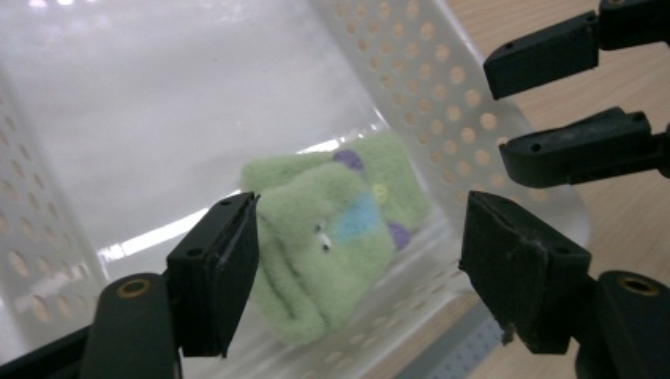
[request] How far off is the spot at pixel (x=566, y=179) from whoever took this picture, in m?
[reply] 0.120 m
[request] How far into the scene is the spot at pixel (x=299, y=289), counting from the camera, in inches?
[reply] 5.7 in
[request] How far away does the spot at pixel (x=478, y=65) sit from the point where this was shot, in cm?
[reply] 17.4 cm
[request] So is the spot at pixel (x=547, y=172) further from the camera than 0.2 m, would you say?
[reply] no
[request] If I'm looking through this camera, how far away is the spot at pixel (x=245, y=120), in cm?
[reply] 21.4 cm
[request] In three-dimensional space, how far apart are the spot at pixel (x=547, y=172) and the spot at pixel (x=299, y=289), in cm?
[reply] 10.4 cm
